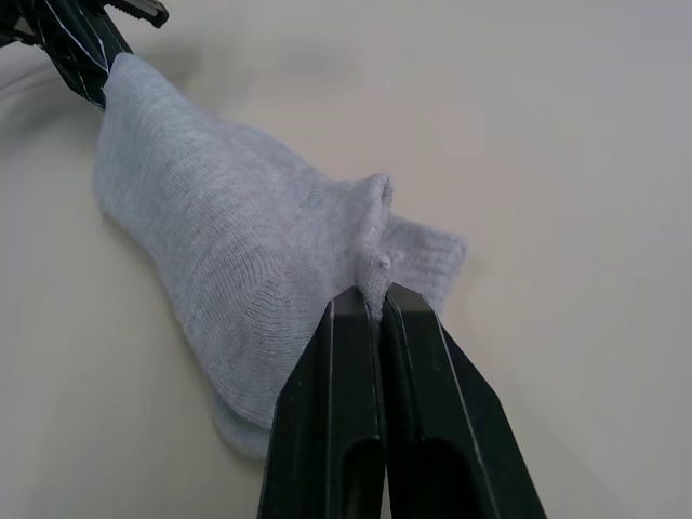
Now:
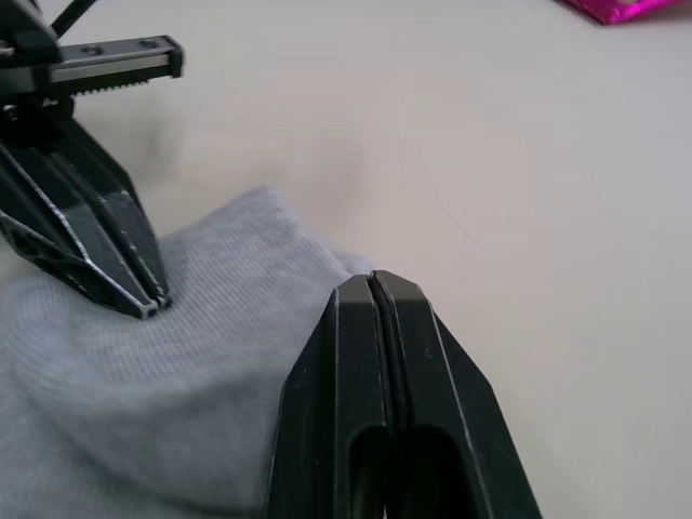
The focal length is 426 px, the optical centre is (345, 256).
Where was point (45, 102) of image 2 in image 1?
moved
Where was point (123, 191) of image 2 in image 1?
moved
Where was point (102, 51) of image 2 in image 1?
moved
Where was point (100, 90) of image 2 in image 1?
moved
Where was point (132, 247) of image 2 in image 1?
moved
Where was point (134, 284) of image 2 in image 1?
moved
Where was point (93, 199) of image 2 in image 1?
moved
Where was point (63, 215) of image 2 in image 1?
moved
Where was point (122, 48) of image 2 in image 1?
moved
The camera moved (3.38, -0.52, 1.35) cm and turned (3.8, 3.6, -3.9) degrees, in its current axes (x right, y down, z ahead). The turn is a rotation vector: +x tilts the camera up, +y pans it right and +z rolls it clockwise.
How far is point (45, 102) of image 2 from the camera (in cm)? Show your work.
Match in image 1: it moved, so can't triangulate
Depth: about 12.8 cm
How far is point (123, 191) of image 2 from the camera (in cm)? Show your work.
Match in image 1: it moved, so can't triangulate
Depth: about 12.5 cm
